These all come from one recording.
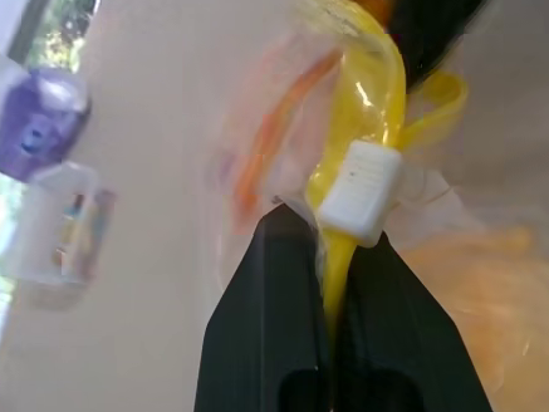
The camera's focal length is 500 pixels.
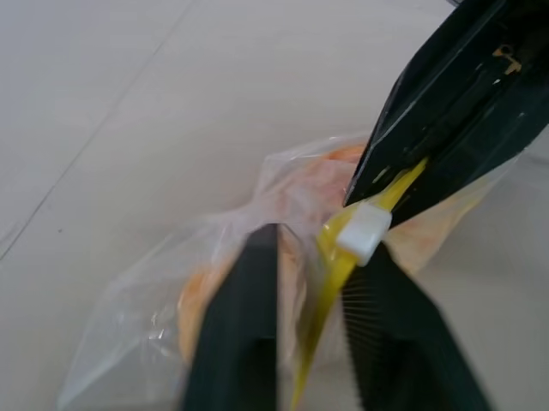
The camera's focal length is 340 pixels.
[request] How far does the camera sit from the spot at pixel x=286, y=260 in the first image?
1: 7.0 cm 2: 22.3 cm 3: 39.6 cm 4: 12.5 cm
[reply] 1
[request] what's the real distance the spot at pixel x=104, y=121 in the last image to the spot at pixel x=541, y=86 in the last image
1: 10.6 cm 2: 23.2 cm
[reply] 2
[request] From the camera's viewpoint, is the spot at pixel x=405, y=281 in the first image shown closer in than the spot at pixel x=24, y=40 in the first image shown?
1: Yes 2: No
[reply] 1
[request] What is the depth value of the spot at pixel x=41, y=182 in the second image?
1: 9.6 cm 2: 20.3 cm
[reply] 2
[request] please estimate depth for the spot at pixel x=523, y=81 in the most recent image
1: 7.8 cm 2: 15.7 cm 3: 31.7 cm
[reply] 1
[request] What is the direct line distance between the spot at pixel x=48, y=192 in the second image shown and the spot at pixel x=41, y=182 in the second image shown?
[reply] 1.1 cm
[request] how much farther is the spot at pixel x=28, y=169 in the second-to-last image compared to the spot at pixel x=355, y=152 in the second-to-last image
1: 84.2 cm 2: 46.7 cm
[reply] 2
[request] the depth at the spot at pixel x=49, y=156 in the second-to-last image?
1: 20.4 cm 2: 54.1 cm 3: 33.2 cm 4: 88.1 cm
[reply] 2
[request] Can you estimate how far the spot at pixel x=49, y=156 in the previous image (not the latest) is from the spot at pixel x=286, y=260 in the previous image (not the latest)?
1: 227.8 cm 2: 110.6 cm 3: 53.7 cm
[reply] 3
